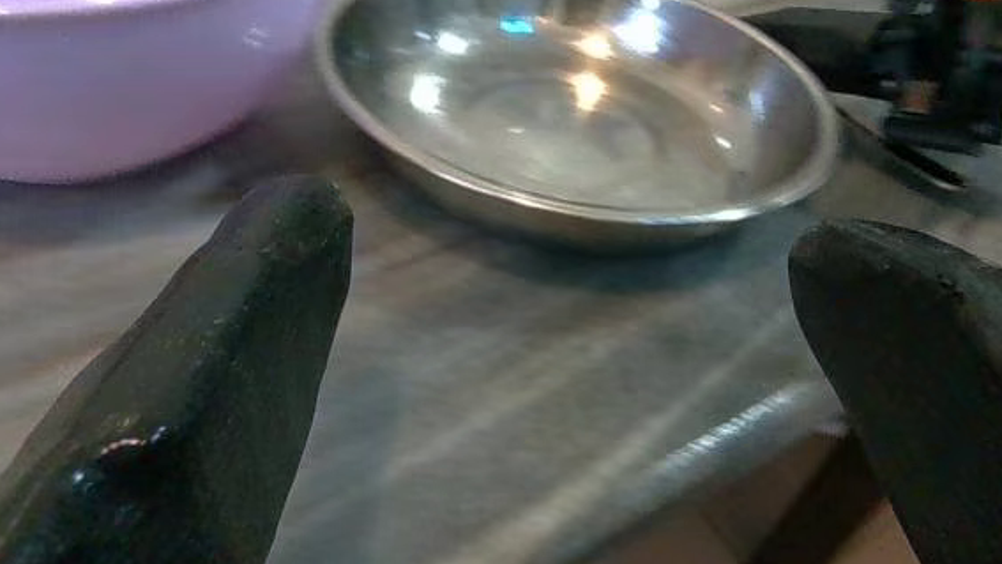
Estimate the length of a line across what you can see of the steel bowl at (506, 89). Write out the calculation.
Physical size ≈ 14.2 cm
Opposite edges: (322, 45), (830, 168)
Size in the image = √((830 - 322)² + (168 - 45)²) = 523 px
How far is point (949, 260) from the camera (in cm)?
7.8
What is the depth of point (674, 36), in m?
0.27
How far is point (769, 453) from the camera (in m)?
0.16
